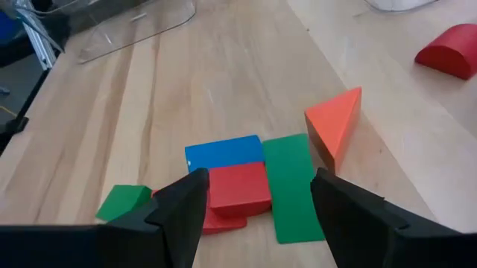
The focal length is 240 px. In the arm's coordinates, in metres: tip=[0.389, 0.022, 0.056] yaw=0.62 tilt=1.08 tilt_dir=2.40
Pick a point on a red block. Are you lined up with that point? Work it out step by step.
Red block: pixel (237, 187)
Spot straight below the gripper: (288, 216)
Gap right in the image: about -0.027 m
Gap up in the image: about 0.017 m
Image right, in the arm's axes = (cos(yaw), sin(yaw)) = (cos(0.62), sin(0.62)) = (0.814, 0.581)
Image up, in the arm's axes = (-sin(yaw), cos(yaw)) = (-0.581, 0.814)
Move = gap right * image right + gap up * image up = -0.027 * (0.814, 0.581) + 0.017 * (-0.581, 0.814) = (-0.032, -0.002) m
Goal = tip + move = (0.389, 0.022) + (-0.032, -0.002) = (0.357, 0.020) m
Length of the move = sqrt((-0.032)^2 + (-0.002)^2) = 0.032 m
Lined up (within 0.02 m)? 0.032 >= 0.02, so no
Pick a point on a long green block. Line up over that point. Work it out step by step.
Long green block: pixel (292, 187)
Spot straight below the gripper: (288, 216)
Gap right in the image: about 0.006 m
Gap up in the image: about 0.015 m
Image right, in the arm's axes = (cos(yaw), sin(yaw)) = (cos(0.62), sin(0.62)) = (0.814, 0.581)
Image up, in the arm's axes = (-sin(yaw), cos(yaw)) = (-0.581, 0.814)
Move = gap right * image right + gap up * image up = 0.006 * (0.814, 0.581) + 0.015 * (-0.581, 0.814) = (-0.004, 0.016) m
Goal = tip + move = (0.389, 0.022) + (-0.004, 0.016) = (0.385, 0.038) m
Length of the move = sqrt((-0.004)^2 + 0.016^2) = 0.016 m
Lined up before the move (within 0.02 m)? 0.016 < 0.02, so yes
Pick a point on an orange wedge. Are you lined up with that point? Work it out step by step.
Orange wedge: pixel (335, 123)
Spot straight below the gripper: (288, 216)
Gap right in the image: about 0.041 m
Gap up in the image: about 0.047 m
Image right, in the arm's axes = (cos(yaw), sin(yaw)) = (cos(0.62), sin(0.62)) = (0.814, 0.581)
Image up, in the arm's axes = (-sin(yaw), cos(yaw)) = (-0.581, 0.814)
Move = gap right * image right + gap up * image up = 0.041 * (0.814, 0.581) + 0.047 * (-0.581, 0.814) = (0.006, 0.062) m
Goal = tip + move = (0.389, 0.022) + (0.006, 0.062) = (0.395, 0.084) m
Length of the move = sqrt(0.006^2 + 0.062^2) = 0.062 m
Lined up (within 0.02 m)? 0.062 >= 0.02, so no
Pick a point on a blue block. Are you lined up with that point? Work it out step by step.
Blue block: pixel (224, 152)
Spot straight below the gripper: (288, 216)
Gap right in the image: about -0.040 m
Gap up in the image: about 0.052 m
Image right, in the arm's axes = (cos(yaw), sin(yaw)) = (cos(0.62), sin(0.62)) = (0.814, 0.581)
Image up, in the arm's axes = (-sin(yaw), cos(yaw)) = (-0.581, 0.814)
Move = gap right * image right + gap up * image up = -0.040 * (0.814, 0.581) + 0.052 * (-0.581, 0.814) = (-0.063, 0.019) m
Goal = tip + move = (0.389, 0.022) + (-0.063, 0.019) = (0.326, 0.041) m
Length of the move = sqrt((-0.063)^2 + 0.019^2) = 0.066 m
Lined up (within 0.02 m)? 0.066 >= 0.02, so no
